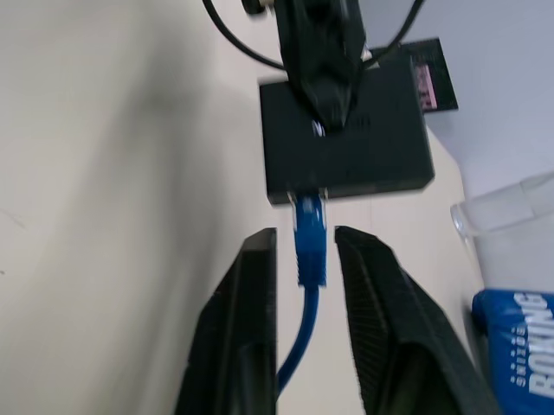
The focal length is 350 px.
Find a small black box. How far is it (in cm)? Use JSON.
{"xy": [379, 155], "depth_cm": 11.4}
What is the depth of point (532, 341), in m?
0.431
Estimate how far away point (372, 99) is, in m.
0.117
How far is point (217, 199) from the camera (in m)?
0.216
